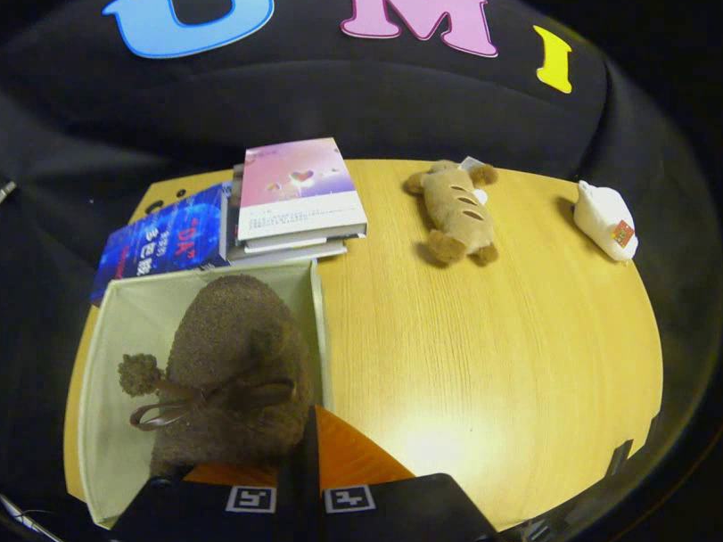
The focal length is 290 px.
Now find how far the open pale fabric storage box located at (115,389) is from the spot at pixel (502,434). (in inches)
Answer: 17.0
From where the camera is, is the stacked books located at (293,197) the more distant one compared to the open pale fabric storage box located at (115,389)? (Y/N)
Answer: Y
How far apart are the stacked books located at (293,197) and the wooden counter located at (489,362) in real space, point to point? (in inches)
Answer: 14.1
